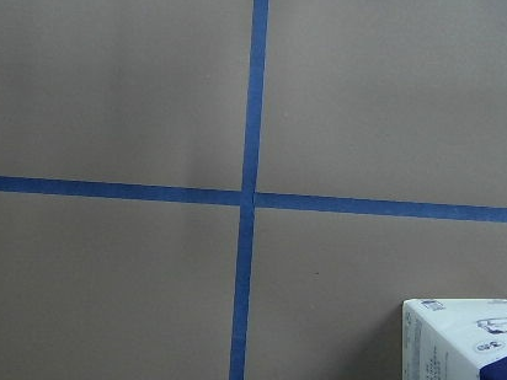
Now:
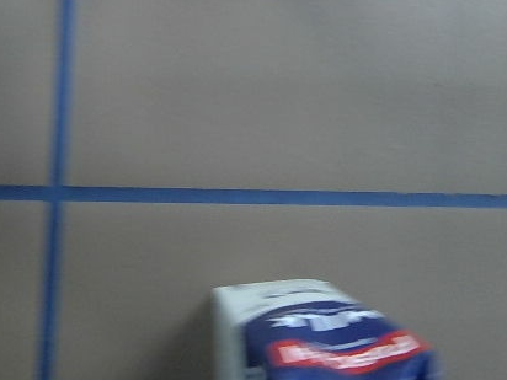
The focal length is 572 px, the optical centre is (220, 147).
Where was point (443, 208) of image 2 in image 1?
out of view
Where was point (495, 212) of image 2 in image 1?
out of view
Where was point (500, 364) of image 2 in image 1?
out of view
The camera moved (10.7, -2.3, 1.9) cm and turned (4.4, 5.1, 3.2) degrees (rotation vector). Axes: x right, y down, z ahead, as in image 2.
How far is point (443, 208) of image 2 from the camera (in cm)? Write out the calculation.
In image 1: out of view, so can't triangulate
Depth: about 39.6 cm
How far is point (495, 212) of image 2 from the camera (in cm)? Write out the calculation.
In image 1: out of view, so can't triangulate
Depth: about 39.9 cm
